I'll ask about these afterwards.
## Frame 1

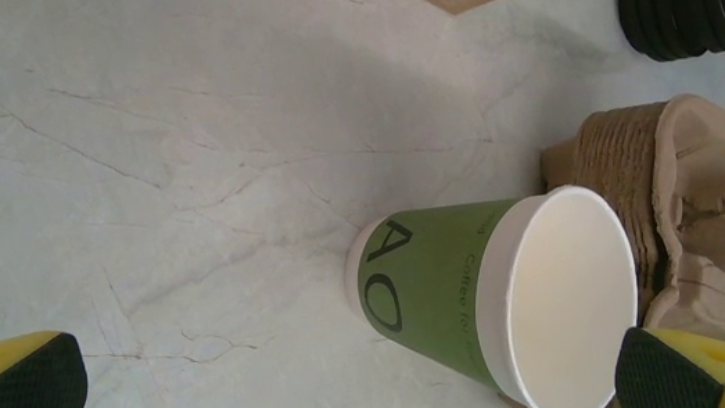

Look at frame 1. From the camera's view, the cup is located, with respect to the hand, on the right.
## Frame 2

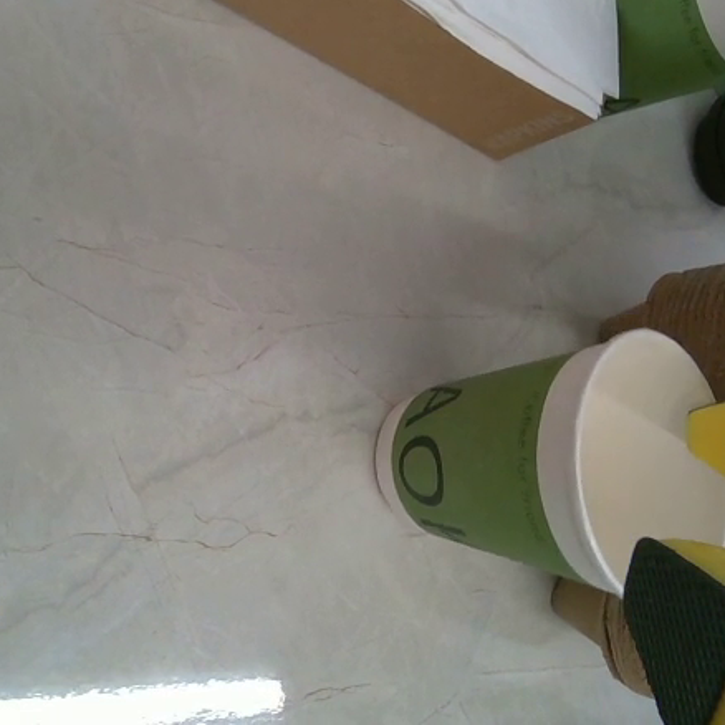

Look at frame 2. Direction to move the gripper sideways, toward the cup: right.
